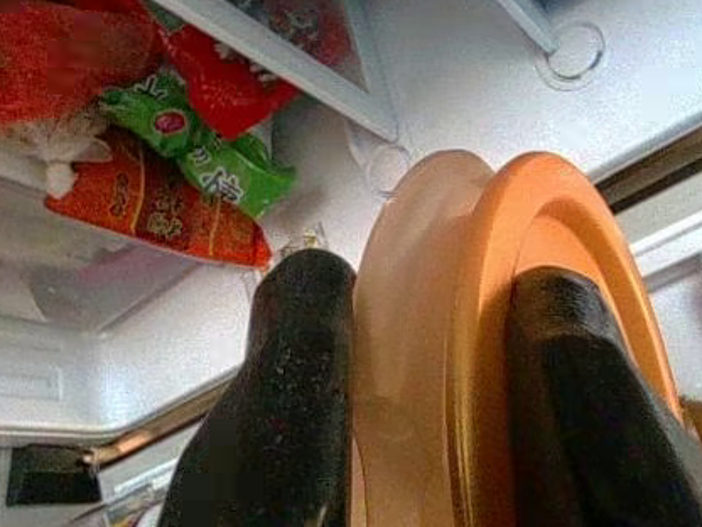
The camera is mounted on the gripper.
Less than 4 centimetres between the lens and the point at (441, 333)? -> No
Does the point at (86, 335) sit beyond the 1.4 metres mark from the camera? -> No
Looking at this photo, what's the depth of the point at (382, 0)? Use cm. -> Looks like 61.8 centimetres.
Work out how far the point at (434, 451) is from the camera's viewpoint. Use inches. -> That's 3.0 inches.
